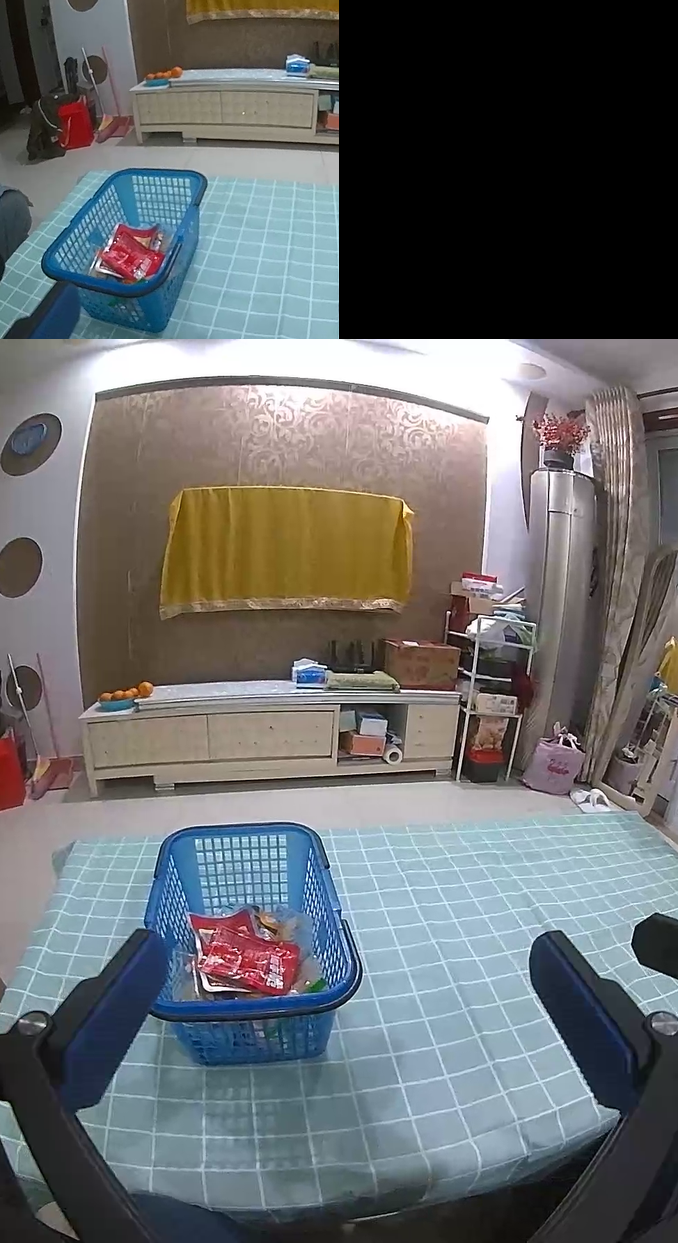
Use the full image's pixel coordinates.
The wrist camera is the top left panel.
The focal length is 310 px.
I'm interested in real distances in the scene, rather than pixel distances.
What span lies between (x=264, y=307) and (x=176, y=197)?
226mm

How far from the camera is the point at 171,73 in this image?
1.752m

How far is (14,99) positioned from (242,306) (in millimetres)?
3699

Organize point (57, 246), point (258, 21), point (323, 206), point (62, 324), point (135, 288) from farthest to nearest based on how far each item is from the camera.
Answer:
point (258, 21) → point (323, 206) → point (57, 246) → point (135, 288) → point (62, 324)

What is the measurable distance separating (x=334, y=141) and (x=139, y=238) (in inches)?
57.24

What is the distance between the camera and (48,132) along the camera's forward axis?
1.896 meters

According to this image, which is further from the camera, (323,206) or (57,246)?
(323,206)

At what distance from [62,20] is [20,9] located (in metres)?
1.277

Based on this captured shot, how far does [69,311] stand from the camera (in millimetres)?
100

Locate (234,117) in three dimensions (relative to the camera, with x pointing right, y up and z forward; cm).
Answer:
(35.6, 28.9, 168.2)

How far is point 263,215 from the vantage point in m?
0.554

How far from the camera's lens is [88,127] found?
203.1cm

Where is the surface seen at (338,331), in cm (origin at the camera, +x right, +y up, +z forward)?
(21.3, -20.9, 31.9)

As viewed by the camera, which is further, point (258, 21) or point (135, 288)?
point (258, 21)

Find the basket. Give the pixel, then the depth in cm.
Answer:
(127,236), 44.5 cm

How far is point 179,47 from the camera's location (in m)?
1.906

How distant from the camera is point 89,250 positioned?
45.0cm

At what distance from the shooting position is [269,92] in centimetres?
154.8
